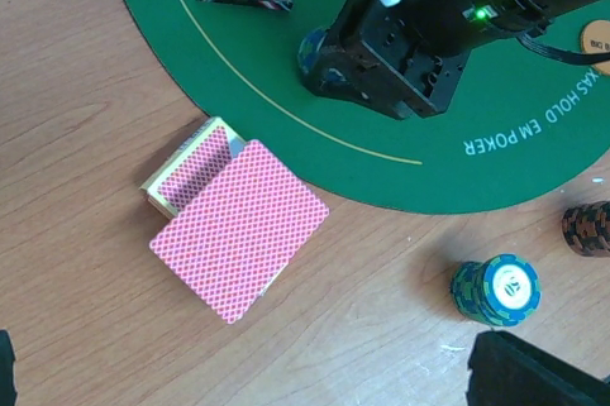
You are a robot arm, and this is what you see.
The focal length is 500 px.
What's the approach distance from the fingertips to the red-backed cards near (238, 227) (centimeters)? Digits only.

17.3

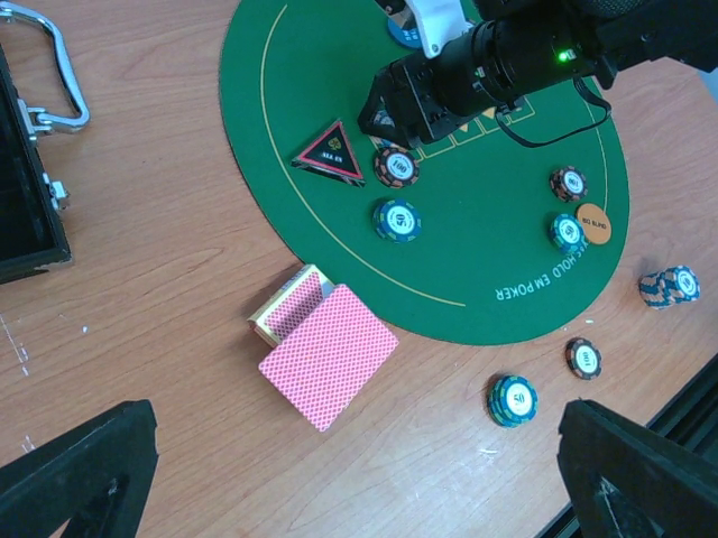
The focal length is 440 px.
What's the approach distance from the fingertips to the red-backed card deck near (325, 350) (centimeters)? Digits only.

18.9

